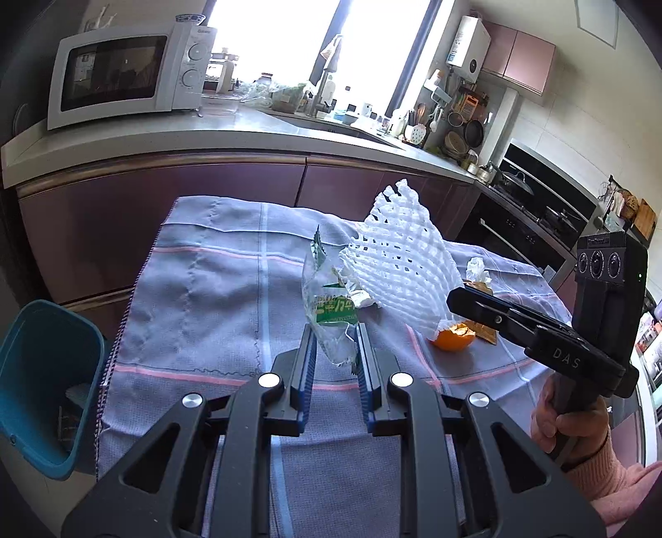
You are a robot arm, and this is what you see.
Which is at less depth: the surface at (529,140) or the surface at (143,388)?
the surface at (143,388)
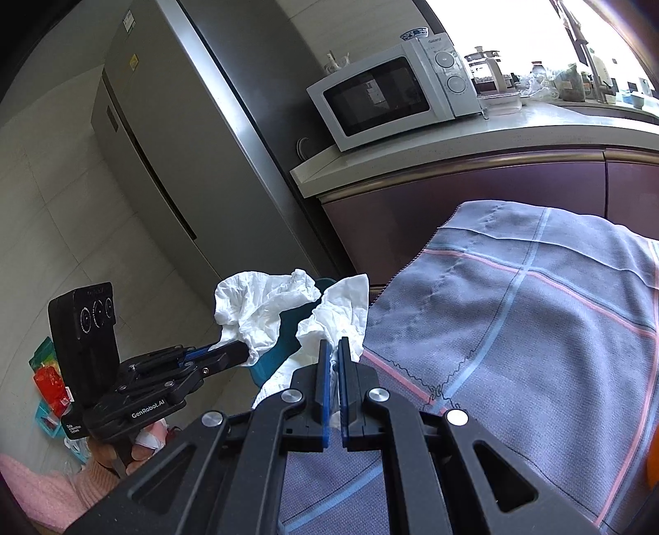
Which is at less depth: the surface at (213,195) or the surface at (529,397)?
the surface at (529,397)
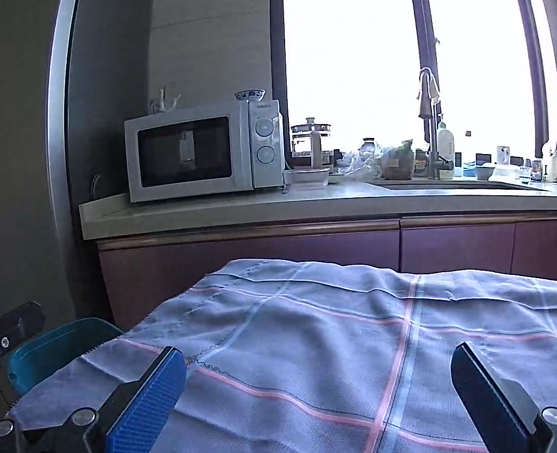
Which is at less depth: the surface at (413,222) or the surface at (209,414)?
the surface at (209,414)
